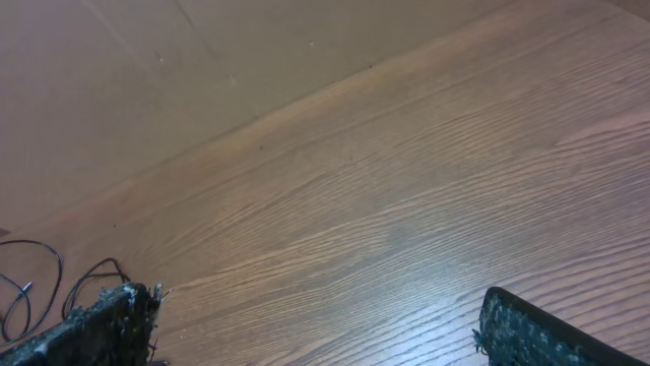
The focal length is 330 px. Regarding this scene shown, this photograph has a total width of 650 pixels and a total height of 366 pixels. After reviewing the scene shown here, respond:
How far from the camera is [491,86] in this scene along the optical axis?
0.591 m

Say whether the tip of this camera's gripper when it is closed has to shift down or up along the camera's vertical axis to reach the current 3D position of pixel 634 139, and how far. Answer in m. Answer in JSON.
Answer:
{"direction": "up", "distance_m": 0.092}

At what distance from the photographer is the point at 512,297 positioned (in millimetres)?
83

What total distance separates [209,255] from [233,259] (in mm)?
58

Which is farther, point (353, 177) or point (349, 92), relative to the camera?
point (349, 92)

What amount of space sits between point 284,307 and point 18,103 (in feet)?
2.313

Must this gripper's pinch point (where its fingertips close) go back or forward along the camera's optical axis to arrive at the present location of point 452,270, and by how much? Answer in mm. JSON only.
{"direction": "forward", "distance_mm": 343}

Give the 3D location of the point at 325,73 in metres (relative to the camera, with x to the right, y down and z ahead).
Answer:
(0.008, -0.248, 0.757)

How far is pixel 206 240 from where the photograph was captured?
0.639 meters

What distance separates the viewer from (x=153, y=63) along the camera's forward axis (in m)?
0.676

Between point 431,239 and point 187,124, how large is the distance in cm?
61.8

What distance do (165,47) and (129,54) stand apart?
0.237 feet

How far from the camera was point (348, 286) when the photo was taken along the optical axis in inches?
18.87

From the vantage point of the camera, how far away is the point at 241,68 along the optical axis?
0.716 meters

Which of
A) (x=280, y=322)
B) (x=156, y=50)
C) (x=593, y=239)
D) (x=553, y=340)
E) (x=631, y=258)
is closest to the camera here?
(x=553, y=340)

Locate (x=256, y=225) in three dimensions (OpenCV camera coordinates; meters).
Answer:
(-0.122, 0.081, 0.613)

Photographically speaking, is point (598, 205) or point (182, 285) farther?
point (182, 285)

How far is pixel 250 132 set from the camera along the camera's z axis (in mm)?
786

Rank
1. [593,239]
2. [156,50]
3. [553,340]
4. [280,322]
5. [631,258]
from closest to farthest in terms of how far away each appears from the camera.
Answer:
[553,340]
[631,258]
[593,239]
[280,322]
[156,50]

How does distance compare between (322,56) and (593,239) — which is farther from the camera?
(322,56)

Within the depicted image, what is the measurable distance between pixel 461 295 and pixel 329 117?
0.438m

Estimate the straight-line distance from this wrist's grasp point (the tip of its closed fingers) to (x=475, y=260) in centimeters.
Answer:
40.1

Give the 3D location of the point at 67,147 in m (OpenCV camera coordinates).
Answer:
(-0.610, -0.081, 0.782)

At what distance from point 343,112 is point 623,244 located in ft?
1.621

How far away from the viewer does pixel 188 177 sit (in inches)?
30.58

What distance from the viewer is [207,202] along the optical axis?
701mm

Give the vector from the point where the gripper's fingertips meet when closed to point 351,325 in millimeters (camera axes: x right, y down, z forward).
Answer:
(41, 160, 351)
